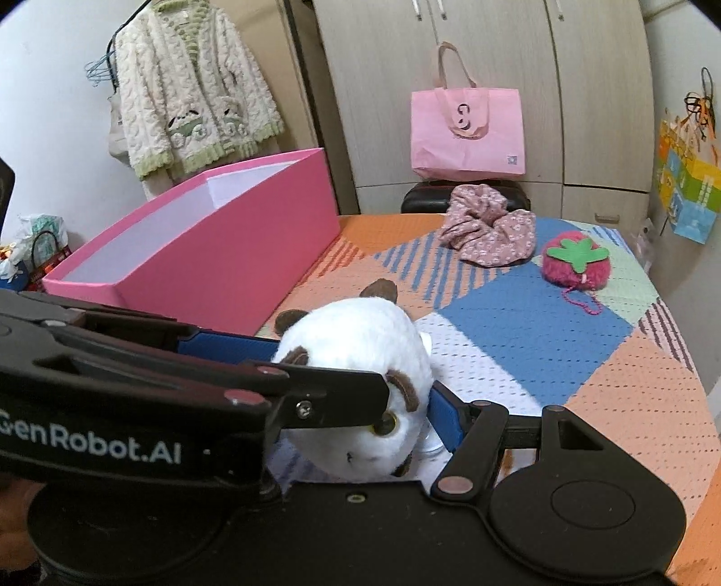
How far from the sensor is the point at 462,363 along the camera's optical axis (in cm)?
21.1

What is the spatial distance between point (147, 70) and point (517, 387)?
1136 millimetres

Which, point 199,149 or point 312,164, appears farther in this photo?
point 199,149

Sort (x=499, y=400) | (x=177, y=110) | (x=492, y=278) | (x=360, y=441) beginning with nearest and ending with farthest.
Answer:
1. (x=360, y=441)
2. (x=499, y=400)
3. (x=492, y=278)
4. (x=177, y=110)

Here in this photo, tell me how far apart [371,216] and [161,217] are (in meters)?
0.285

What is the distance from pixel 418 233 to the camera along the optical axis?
14.92 inches

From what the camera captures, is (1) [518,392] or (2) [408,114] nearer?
(1) [518,392]

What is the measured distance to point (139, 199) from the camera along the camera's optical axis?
1303 mm

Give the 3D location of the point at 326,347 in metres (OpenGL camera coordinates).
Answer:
(-0.010, -0.012, -0.117)

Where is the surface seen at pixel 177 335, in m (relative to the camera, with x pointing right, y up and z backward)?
(-0.077, -0.010, -0.132)

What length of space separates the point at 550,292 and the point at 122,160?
5.530 ft

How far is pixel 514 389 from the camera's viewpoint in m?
0.185

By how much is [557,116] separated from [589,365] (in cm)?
94.7

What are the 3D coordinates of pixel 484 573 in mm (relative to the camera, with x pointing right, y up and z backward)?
(18, -36, -34)

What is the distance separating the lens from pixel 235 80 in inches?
36.05

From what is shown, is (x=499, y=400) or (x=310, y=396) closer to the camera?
(x=310, y=396)

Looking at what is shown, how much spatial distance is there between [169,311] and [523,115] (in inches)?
40.82

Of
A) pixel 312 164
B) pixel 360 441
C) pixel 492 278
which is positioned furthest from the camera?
pixel 312 164

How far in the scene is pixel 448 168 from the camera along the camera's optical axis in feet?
2.713

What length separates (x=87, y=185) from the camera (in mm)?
1043

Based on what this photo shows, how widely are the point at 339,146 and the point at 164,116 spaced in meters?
0.682

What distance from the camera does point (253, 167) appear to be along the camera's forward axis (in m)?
0.400

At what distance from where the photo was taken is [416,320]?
0.255 meters
